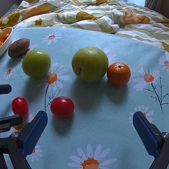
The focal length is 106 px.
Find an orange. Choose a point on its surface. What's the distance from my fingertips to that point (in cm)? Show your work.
Where the fingertips would meet: at (90, 112), depth: about 12.9 cm
Orange: at (118, 74), depth: about 14.3 cm
Ahead = object depth - fingertip depth = 14.3 - 12.9 = 1.4 cm
Right of the fingertips: about 4.0 cm
Down from the fingertips: about -4.9 cm
Straight-line distance = sqrt(ahead^2 + right^2 + down^2) = sqrt(1.4^2 + 4.0^2 + (-4.9)^2) = 6.5 cm
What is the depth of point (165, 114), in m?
0.13
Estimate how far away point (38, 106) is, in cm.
15.4
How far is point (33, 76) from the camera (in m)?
0.16
